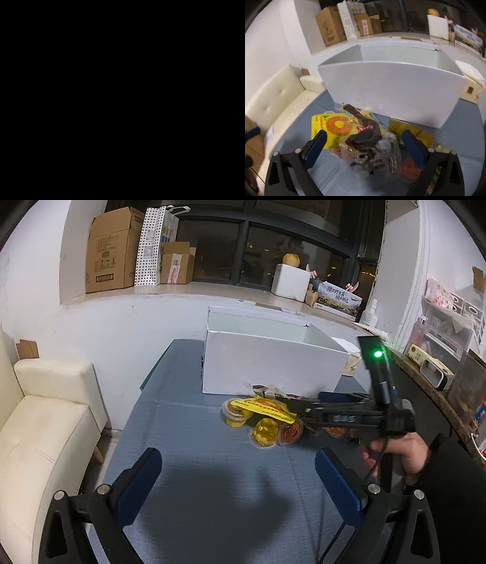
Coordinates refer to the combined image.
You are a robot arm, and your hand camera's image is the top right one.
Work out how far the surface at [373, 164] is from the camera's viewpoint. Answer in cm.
8.2 centimeters
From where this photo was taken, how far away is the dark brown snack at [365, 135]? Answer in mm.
110 millimeters
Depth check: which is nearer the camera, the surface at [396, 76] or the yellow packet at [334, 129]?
the surface at [396, 76]
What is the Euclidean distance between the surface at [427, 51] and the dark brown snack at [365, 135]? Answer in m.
0.292 meters
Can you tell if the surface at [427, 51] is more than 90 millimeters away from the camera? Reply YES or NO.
YES
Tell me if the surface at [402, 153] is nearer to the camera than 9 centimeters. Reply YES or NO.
NO
